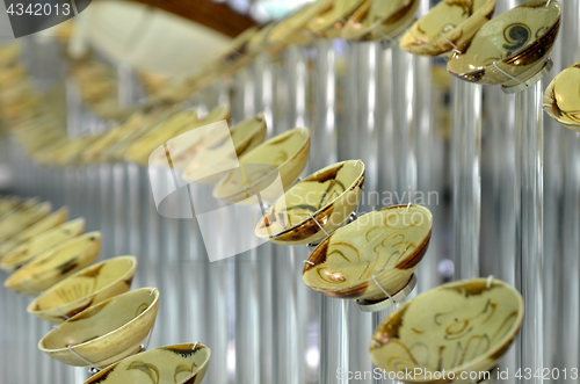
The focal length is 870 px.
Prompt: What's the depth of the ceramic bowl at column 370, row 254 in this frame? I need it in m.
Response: Maybe 0.989 m.

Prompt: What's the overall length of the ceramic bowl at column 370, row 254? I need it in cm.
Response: 15.4 cm.

